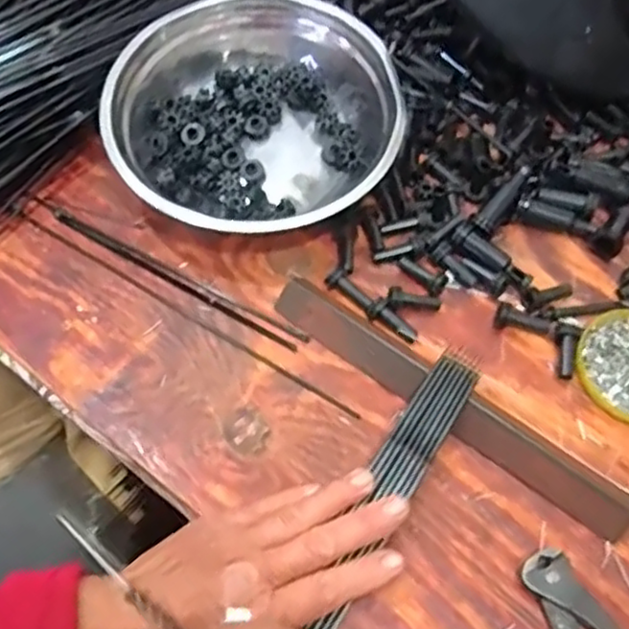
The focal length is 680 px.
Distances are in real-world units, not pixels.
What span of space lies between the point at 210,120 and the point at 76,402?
249 mm

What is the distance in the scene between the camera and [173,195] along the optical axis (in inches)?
20.52

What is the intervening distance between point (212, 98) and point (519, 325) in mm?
310

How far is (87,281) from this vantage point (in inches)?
19.90

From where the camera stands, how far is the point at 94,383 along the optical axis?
1.515 feet

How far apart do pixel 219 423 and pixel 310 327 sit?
0.093m

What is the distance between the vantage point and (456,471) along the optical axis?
0.434m

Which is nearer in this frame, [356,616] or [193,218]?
[356,616]

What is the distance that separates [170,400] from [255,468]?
0.075 m

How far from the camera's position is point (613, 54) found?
563 millimetres

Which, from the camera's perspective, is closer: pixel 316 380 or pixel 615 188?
pixel 316 380

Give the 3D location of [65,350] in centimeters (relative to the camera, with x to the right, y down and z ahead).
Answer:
(-17.1, 2.5, 47.7)

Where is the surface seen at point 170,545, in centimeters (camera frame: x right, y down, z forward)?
(-8.1, 12.9, 38.9)

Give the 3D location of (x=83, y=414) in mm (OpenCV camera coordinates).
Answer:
(-152, 66, 458)

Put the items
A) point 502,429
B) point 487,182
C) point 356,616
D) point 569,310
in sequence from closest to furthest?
point 356,616 < point 502,429 < point 569,310 < point 487,182

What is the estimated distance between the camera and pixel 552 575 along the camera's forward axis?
392 mm

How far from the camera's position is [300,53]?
584mm

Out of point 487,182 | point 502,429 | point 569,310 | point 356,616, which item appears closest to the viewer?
point 356,616

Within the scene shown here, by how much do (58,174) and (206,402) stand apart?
236 millimetres

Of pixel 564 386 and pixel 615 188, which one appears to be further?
pixel 615 188

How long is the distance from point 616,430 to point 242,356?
0.846 feet

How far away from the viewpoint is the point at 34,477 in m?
1.206

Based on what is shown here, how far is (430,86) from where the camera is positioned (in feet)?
1.997
